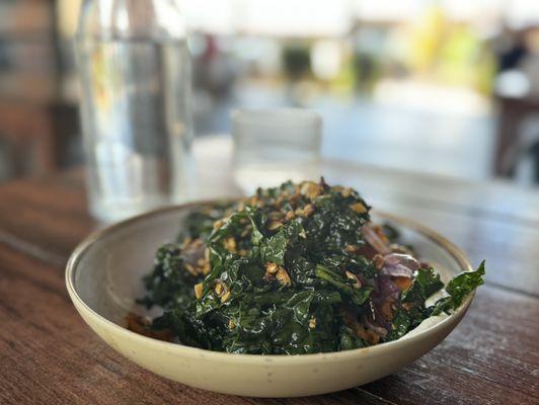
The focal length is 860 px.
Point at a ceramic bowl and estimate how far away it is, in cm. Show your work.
Pixel: (227, 372)
Opposite edges: (69, 293), (440, 341)
Apparent size = √((440 - 69)² + (341 - 293)²) = 374 px
Actual size ≈ 18.1 cm
Depth = focal length × actual size / apparent size = 860 × 18.1 / 374 = 41.6 cm
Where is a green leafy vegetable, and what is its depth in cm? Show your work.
Pixel: (291, 276)
Opposite edges: (148, 276), (479, 276)
Apparent size = 479 - 148 = 331 px
Actual size ≈ 17.9 cm
Depth = focal length × actual size / apparent size = 860 × 17.9 / 331 = 46.5 cm
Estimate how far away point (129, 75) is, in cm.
68.7
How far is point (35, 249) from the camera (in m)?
0.65
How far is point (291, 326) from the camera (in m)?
0.44
